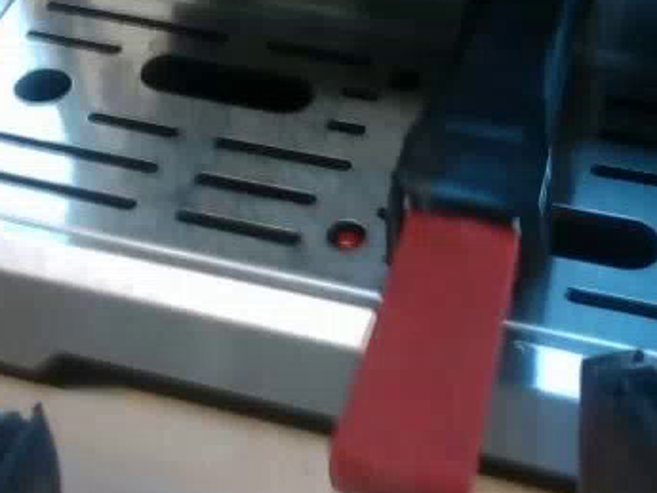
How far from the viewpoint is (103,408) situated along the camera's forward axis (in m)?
0.36

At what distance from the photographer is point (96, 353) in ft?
1.09

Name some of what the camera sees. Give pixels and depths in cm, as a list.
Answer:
- drip tray (107, 177): 34.1 cm

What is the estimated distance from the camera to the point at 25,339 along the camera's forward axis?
338mm

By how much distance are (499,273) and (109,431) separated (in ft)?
0.64

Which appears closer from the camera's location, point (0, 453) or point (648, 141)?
point (0, 453)

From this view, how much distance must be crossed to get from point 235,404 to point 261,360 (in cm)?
4.4

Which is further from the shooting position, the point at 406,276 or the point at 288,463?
the point at 288,463

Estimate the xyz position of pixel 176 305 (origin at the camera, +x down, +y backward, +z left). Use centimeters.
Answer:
(1.6, -31.5, 4.1)

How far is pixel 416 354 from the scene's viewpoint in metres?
0.18

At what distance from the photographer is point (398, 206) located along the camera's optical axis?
19.8 centimetres

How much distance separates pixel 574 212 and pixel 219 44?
130 millimetres

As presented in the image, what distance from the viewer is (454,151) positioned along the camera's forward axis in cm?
19.7

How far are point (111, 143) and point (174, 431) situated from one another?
0.291 feet

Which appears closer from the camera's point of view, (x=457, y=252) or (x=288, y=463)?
(x=457, y=252)

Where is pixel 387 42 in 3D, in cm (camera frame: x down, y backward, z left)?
(-6.7, -37.9, -1.9)

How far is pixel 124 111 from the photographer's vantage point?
0.36m

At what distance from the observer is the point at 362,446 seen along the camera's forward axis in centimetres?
16.8
